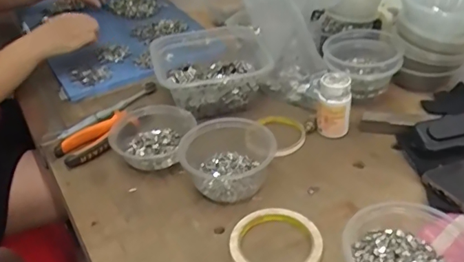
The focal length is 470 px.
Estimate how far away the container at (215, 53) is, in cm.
76.3
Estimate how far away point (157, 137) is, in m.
0.634
